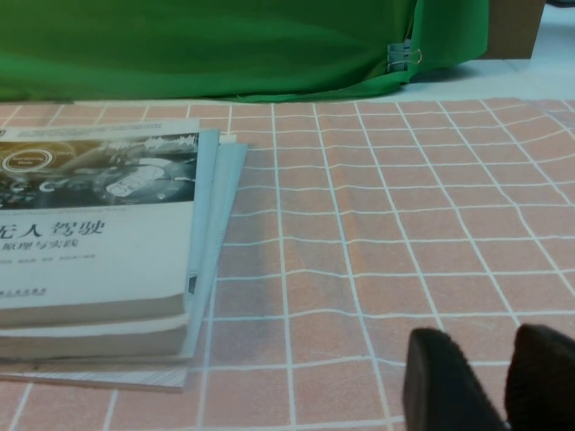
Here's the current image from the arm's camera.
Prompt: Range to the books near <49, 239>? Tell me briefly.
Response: 0.315 meters or so.

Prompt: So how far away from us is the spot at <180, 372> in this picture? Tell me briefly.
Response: 0.274 meters.

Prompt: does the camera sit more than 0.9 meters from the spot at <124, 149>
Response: nope

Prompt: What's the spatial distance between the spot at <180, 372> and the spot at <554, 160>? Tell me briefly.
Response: I get 0.351 meters.

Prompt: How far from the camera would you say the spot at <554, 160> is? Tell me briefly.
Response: 0.454 meters from the camera.

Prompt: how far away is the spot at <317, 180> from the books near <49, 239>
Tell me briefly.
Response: Approximately 0.210 meters.

